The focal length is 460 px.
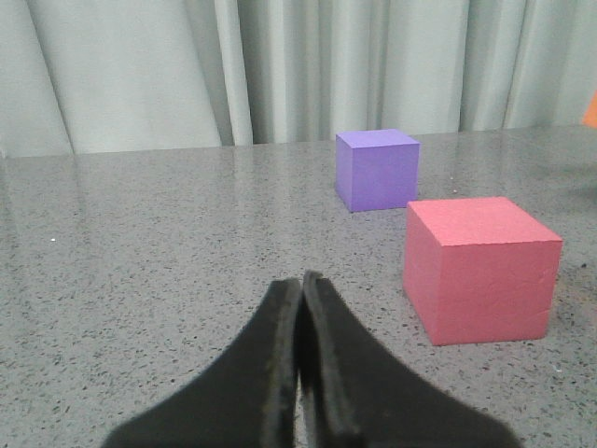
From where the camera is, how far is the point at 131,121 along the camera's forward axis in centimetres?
62.1

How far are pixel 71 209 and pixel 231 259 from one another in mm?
199

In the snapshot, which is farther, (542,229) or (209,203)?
(209,203)

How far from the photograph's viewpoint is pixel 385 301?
27.9 cm

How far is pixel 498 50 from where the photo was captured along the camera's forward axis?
0.65 metres

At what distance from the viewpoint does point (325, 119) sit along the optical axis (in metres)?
0.68

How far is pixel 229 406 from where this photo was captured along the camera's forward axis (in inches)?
2.48

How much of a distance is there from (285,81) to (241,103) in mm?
69

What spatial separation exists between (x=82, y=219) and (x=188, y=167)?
16.1cm

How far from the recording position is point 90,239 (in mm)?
375

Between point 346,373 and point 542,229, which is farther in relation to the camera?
point 542,229

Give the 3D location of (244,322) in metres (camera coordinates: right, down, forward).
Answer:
(-0.031, 0.069, 0.264)

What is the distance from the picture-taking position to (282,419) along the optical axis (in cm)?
6.6

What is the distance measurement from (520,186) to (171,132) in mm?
441

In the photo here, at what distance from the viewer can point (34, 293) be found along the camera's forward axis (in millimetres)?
301

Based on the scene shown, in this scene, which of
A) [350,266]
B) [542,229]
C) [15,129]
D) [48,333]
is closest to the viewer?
[542,229]

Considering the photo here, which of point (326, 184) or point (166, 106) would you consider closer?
point (326, 184)

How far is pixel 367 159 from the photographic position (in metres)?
0.39

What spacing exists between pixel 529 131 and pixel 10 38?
697mm

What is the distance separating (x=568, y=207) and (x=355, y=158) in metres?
0.19

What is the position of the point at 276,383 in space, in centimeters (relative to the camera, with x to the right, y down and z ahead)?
(-0.3, 2.7, 7.0)

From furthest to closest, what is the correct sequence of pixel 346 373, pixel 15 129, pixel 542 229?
pixel 15 129 > pixel 542 229 > pixel 346 373

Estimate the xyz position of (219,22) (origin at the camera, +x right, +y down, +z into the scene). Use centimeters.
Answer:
(-10.3, -23.3, 59.6)
